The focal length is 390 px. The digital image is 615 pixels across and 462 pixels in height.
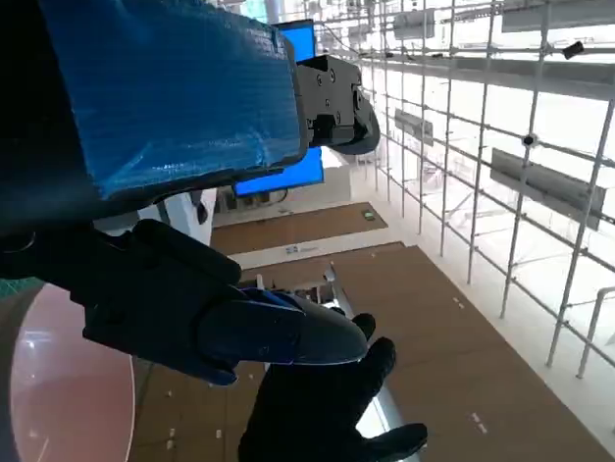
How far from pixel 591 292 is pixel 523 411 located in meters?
1.06

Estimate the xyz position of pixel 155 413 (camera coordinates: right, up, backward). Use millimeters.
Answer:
(-1001, -1201, -2502)

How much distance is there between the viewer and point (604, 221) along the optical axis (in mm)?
2521

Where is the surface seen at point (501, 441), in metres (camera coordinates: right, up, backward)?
(1.108, -1.204, -2.156)

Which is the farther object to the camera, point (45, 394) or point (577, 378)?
point (577, 378)

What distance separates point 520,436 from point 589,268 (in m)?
1.34

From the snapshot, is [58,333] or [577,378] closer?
[58,333]

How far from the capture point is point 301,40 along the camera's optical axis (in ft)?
3.81

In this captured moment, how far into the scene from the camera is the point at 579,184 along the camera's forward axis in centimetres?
262.5

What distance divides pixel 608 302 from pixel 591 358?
1.355 feet

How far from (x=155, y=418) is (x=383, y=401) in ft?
4.88

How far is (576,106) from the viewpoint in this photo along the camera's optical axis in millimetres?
2551

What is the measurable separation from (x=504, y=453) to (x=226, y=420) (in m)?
1.64

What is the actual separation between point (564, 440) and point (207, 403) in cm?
215.2

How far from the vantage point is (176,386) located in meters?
2.69

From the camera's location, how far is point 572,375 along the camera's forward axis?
8.462 ft

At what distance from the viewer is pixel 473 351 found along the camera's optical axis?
9.113 feet

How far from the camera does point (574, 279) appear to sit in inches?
112.12

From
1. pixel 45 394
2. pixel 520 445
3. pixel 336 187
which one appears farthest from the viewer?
pixel 336 187

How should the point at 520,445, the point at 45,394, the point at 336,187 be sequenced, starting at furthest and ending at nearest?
1. the point at 336,187
2. the point at 520,445
3. the point at 45,394

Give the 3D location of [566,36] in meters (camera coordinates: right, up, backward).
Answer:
(1.663, 1.248, -2.455)

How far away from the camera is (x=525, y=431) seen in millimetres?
2203

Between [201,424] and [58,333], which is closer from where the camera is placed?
[58,333]
